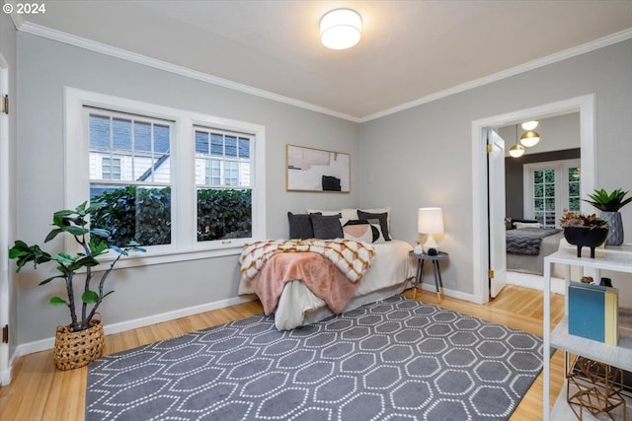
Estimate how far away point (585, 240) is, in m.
1.447
